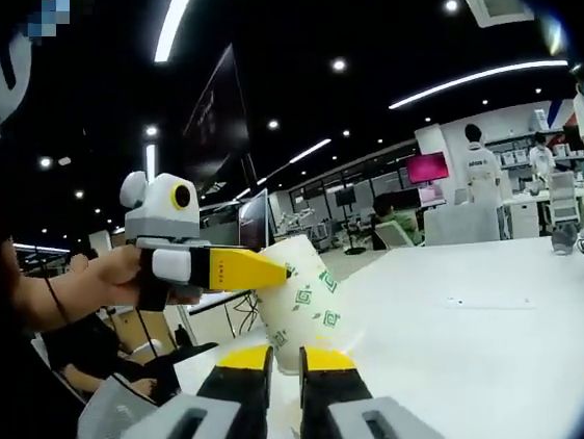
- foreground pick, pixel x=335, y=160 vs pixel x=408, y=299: Pixel x=408, y=299.
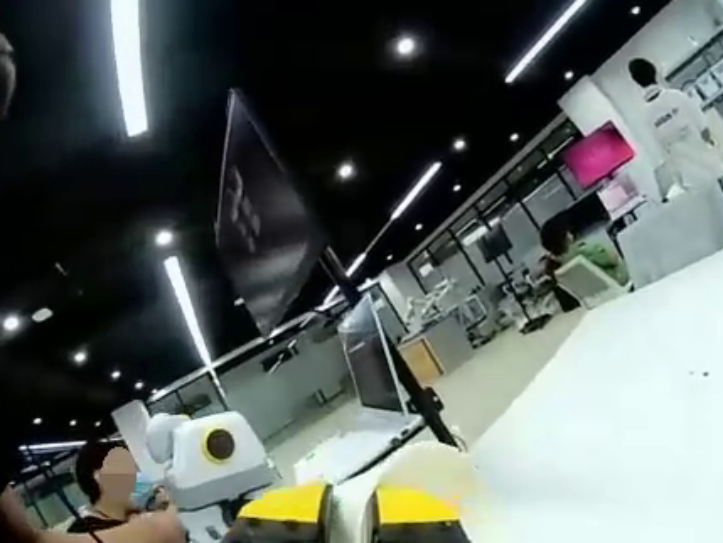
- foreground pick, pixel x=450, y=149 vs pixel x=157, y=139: Pixel x=157, y=139.
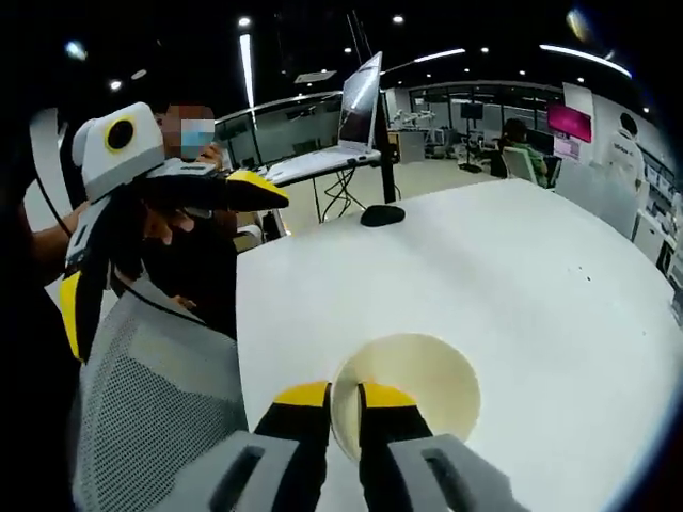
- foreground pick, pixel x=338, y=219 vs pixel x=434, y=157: Pixel x=338, y=219.
